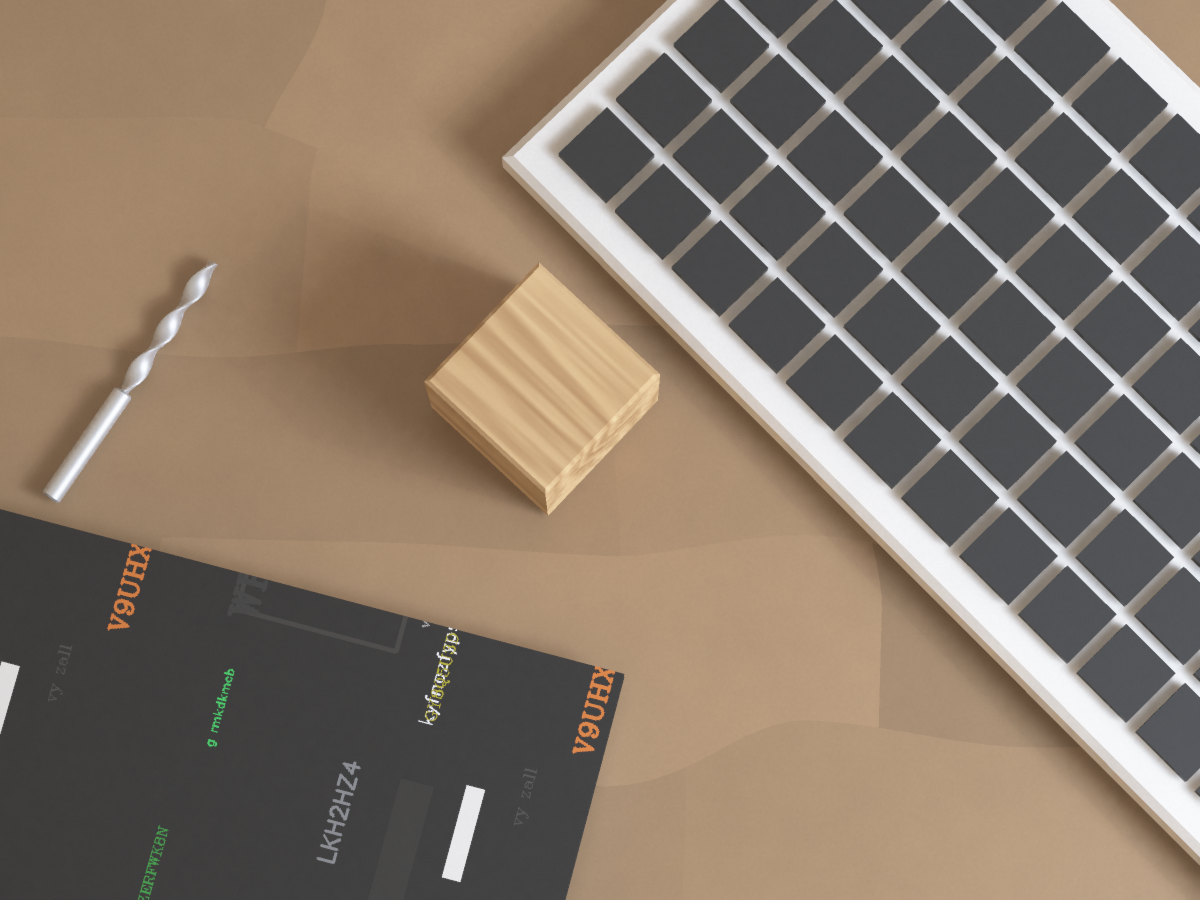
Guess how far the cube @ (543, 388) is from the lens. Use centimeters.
81.3 cm
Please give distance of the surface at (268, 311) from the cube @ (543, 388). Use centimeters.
8.0 cm
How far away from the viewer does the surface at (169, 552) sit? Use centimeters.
84.6 cm
